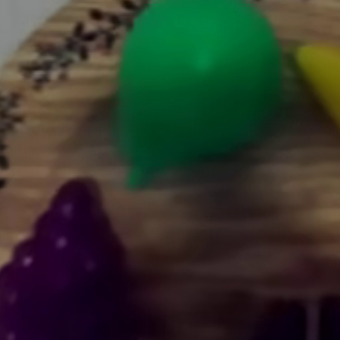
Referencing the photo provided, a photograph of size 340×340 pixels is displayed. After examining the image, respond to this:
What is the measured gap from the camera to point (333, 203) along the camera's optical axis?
0.934 feet

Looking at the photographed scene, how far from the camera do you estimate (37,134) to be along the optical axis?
0.316 meters

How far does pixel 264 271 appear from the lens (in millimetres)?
290

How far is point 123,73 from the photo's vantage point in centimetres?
26.2

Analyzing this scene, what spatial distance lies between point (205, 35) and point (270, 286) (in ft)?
0.356

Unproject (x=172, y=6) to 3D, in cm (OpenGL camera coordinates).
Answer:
(0.0, 6.0, -25.4)

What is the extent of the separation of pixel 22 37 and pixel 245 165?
0.124 metres

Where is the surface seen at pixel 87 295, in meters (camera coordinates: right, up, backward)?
(-0.033, -0.048, -0.272)

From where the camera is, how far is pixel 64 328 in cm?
26.7

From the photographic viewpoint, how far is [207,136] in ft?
0.863

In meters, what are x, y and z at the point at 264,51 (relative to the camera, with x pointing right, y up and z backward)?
(0.035, 0.044, -0.257)

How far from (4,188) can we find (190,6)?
125 millimetres

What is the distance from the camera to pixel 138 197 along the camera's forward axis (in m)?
0.306

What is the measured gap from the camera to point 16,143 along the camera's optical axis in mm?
317

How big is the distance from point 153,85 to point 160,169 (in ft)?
0.147

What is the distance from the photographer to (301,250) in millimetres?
287
